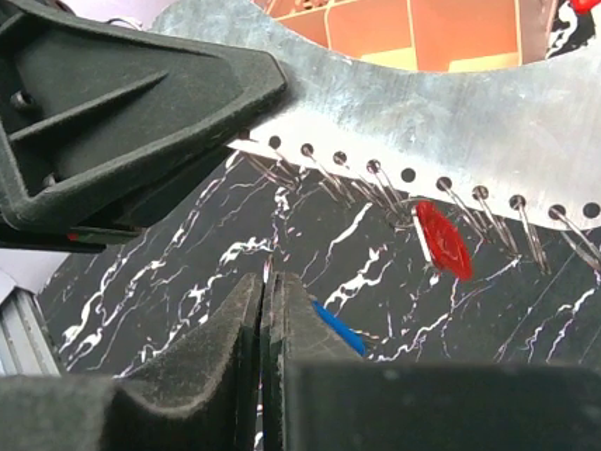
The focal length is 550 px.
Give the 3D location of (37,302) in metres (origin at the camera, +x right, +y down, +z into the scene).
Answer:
(-0.326, 0.096, 0.678)

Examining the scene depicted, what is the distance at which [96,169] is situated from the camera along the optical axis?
0.15 metres

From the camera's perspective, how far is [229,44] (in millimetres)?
164

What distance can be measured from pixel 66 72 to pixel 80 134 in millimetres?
21

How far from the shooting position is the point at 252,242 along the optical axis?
1.691ft

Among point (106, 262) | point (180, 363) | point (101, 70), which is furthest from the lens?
point (106, 262)

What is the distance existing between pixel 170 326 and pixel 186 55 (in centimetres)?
39.8

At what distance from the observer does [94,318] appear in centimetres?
59.3

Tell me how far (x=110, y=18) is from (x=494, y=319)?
1.795 feet

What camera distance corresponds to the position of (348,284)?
430mm

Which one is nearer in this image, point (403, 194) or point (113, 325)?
point (403, 194)

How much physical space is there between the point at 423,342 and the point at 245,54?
0.27 m

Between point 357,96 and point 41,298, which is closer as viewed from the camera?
point 357,96

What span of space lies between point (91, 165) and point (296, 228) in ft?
1.10

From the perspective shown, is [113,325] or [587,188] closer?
[587,188]

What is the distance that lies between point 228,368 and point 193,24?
119 mm

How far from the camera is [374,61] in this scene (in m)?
0.51

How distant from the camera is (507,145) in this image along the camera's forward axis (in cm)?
14.7

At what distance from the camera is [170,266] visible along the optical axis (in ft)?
1.86

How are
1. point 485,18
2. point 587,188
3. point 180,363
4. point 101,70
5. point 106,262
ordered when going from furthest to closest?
point 106,262, point 485,18, point 101,70, point 587,188, point 180,363

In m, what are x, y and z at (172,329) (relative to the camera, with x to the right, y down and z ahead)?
(-0.120, 0.097, 0.515)

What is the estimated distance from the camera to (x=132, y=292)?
578 mm

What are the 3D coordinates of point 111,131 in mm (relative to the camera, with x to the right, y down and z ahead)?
(-56, -28, 163)
